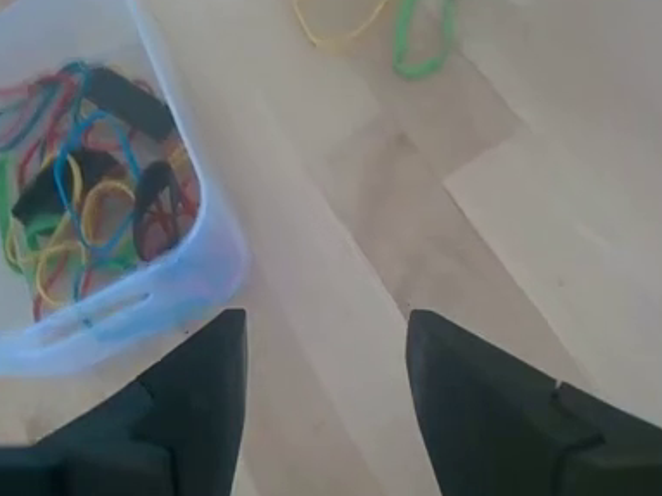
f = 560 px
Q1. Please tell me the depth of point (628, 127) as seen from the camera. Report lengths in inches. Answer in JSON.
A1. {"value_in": 10.4}

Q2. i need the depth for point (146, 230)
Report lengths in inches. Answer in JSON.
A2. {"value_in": 10.5}

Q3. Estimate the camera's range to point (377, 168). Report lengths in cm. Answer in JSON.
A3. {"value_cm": 27.5}

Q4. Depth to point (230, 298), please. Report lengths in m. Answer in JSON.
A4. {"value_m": 0.266}

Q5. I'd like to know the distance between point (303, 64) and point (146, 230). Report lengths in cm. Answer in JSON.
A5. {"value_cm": 12.2}

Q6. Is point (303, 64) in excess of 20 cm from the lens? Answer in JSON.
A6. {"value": true}

